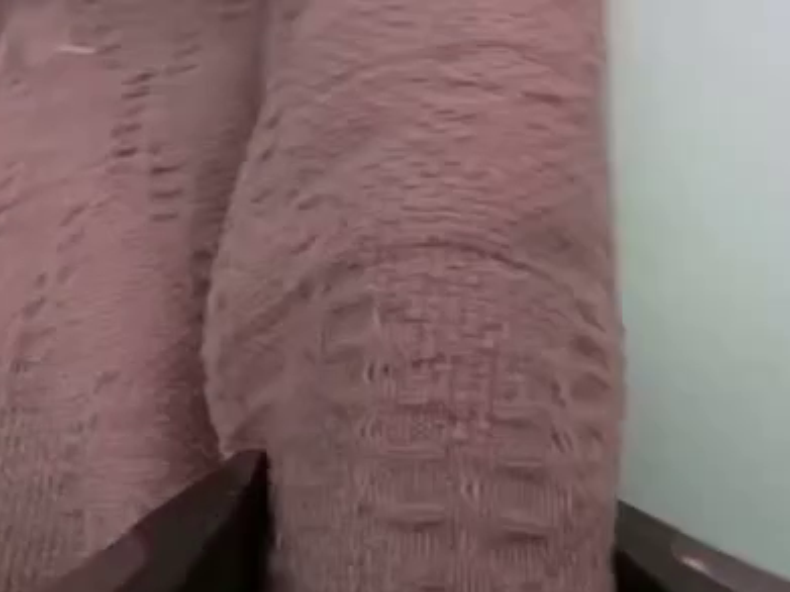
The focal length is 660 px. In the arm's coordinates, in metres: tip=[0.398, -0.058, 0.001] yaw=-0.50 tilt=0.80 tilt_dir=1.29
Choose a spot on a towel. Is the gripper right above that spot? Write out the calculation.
Towel: at (417, 405)
Where the gripper would land: (381, 483)
Offset right in the image ≈ 0.009 m
Offset up in the image ≈ -0.001 m
Image right, in the arm's axes = (cos(yaw), sin(yaw)) = (cos(-0.50), sin(-0.50)) = (0.878, -0.479)
Image up, in the arm's axes = (-sin(yaw), cos(yaw)) = (0.479, 0.878)
Move = offset right × image right + offset up × image up = 0.009 × (0.878, -0.479) + (-0.001) × (0.479, 0.878) = (0.007, -0.005) m
Target = tip + move = (0.398, -0.058) + (0.007, -0.005) = (0.405, -0.063) m
Distance to move = √(0.007² + (-0.005)²) = 0.009 m
Lined up (within 0.02 m)? 0.009 < 0.02, so yes
